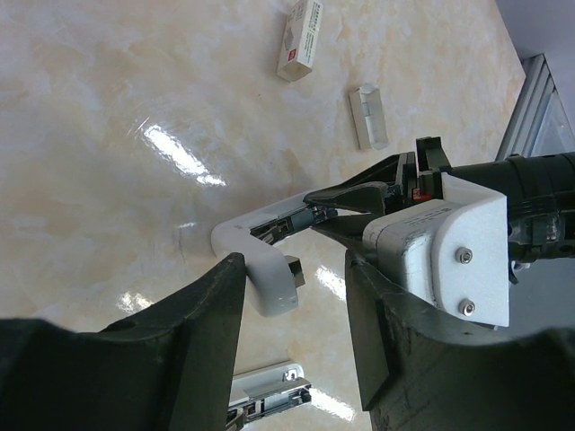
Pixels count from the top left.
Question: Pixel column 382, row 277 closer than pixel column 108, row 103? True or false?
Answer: True.

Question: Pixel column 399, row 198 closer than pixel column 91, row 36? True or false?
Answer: True.

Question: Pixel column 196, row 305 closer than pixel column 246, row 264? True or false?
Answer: True.

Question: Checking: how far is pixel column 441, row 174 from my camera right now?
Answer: In camera coordinates, pixel column 441, row 174 has a depth of 6 in.

